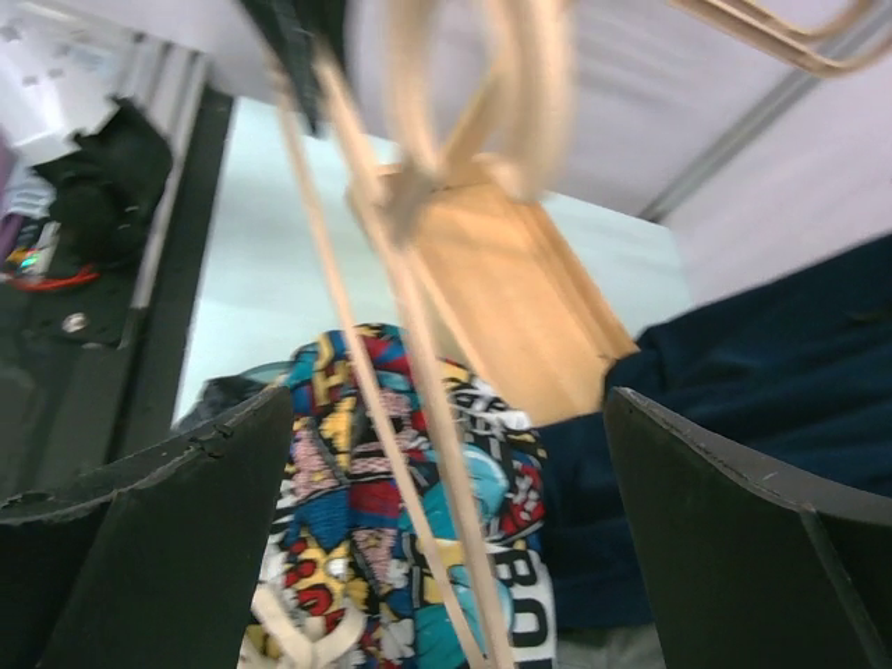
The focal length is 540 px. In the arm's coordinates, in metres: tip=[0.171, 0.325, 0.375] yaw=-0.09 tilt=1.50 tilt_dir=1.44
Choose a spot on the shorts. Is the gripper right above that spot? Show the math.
Shorts: at (357, 558)
Where the gripper would land: (254, 586)
Gap right in the image ≈ 0.054 m
Gap up in the image ≈ 0.010 m
Image right, in the arm's axes = (cos(yaw), sin(yaw)) = (cos(-0.09), sin(-0.09)) = (0.996, -0.090)
Image up, in the arm's axes = (-sin(yaw), cos(yaw)) = (0.090, 0.996)
Move = gap right · image right + gap up · image up = 0.054 · (0.996, -0.090) + 0.010 · (0.090, 0.996) = (0.055, 0.005) m
Target = tip + move = (0.171, 0.325) + (0.055, 0.005) = (0.226, 0.330) m
Length of the move = √(0.055² + 0.005²) = 0.055 m
Lined up (within 0.02 m)? 0.055 ≥ 0.02, so no
